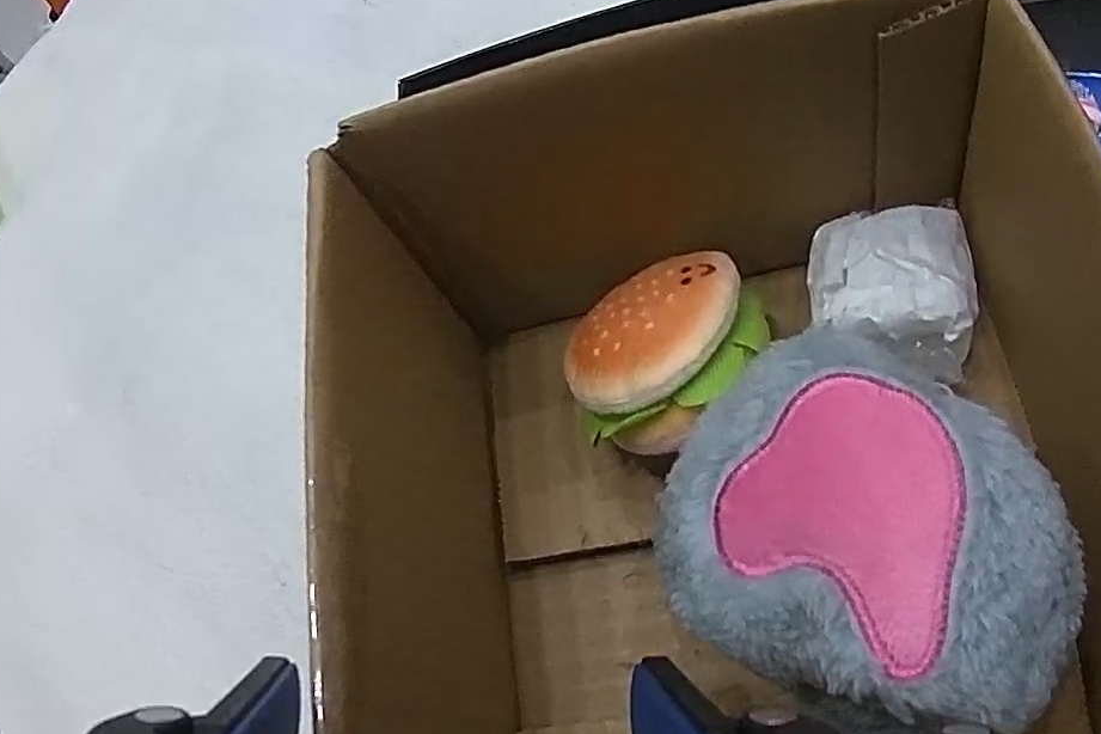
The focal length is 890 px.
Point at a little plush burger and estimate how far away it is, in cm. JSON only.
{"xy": [681, 326], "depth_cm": 17.5}
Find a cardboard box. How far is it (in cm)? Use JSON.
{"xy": [489, 603], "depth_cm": 20.1}
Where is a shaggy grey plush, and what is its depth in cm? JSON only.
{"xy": [1014, 618], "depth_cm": 11.3}
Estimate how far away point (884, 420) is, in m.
0.128
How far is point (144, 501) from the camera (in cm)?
30.0
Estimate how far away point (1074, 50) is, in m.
0.202
